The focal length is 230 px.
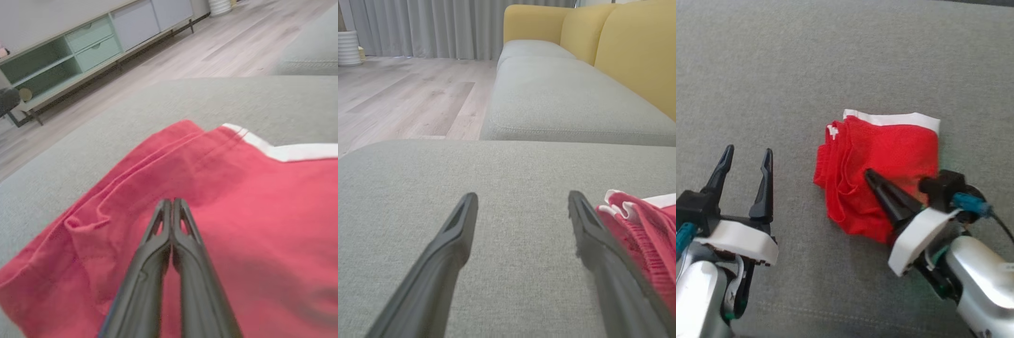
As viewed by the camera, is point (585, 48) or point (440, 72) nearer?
point (585, 48)

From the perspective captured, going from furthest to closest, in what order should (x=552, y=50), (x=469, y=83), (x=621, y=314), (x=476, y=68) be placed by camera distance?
(x=476, y=68) > (x=469, y=83) > (x=552, y=50) > (x=621, y=314)

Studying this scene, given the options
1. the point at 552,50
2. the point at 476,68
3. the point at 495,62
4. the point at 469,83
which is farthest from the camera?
the point at 495,62

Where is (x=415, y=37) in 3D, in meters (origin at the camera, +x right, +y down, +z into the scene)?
(-1.306, -1.881, 3.391)

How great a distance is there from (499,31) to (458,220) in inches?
149.05

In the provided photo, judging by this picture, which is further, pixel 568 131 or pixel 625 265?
pixel 568 131

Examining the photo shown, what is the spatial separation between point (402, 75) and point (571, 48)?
173.3 cm

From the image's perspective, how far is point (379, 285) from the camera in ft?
0.623

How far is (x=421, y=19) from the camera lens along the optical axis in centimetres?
327.7

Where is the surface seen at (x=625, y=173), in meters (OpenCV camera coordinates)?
(0.169, 0.006, 0.319)

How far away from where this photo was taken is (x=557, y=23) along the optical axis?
2.436m

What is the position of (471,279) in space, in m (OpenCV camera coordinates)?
(-0.029, 0.093, 0.191)

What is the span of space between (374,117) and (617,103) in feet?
4.698

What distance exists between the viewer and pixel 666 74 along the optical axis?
741mm

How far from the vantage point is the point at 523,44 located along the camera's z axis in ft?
6.718

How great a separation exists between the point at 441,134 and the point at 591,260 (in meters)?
1.319

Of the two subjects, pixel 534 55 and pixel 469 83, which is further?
pixel 469 83

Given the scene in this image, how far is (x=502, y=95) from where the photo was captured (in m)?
0.747

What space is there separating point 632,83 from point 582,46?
87.8 centimetres

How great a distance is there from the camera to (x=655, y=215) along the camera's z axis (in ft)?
0.540

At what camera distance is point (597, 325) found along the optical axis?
0.158 m

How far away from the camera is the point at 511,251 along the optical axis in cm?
21.2

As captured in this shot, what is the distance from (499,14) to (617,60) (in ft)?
8.889
